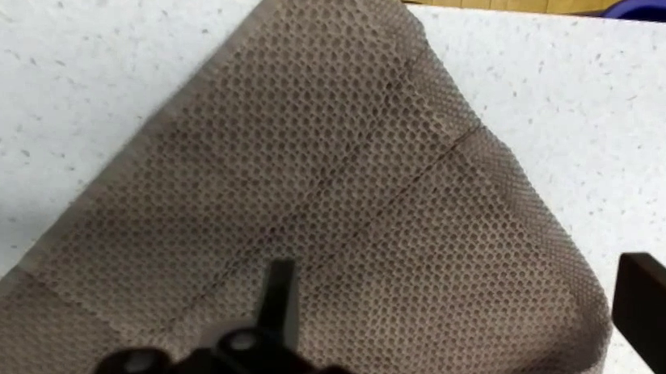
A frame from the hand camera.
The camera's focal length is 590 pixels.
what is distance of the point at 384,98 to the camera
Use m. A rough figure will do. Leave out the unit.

0.28

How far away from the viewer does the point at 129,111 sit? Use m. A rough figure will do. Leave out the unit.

0.27

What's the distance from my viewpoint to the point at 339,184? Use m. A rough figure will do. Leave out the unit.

0.29

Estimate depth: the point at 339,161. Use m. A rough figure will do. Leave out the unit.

0.28

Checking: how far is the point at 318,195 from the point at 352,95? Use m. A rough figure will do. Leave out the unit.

0.05

